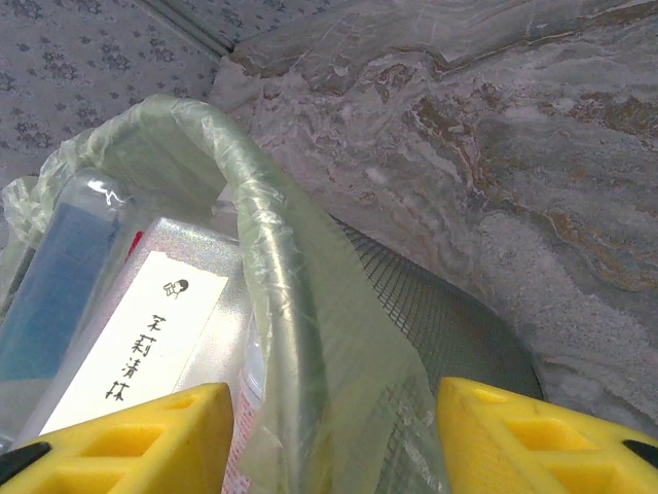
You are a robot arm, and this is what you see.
Does the spot at column 528, row 98 lie farther from the camera than the spot at column 263, row 231? Answer in JSON. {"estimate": true}
Is the spot at column 258, row 197 nearer than 9 inches to the camera or not? Answer in JSON. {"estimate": true}
Which one is more distant from the lens: the spot at column 323, row 28 or the spot at column 585, row 230? Answer in JSON. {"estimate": "spot at column 323, row 28"}
Estimate how far from the lens the spot at column 246, row 324 is. Report lengths in inches. A rough figure will do. Answer in JSON. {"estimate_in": 5}
From where this photo was taken, how far away is the spot at column 624, row 227, in inches? A rough figure will do. Answer in JSON. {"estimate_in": 11}
For the log: distance between the spot at column 528, row 98 and the spot at column 585, row 230, in inches? A rough figure will do. Answer in JSON. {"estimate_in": 5}
Tell me the distance between the spot at column 323, row 28 and the spot at column 624, row 227. Report lengths in inches. A rough figure will do. Answer in JSON. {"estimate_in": 19}
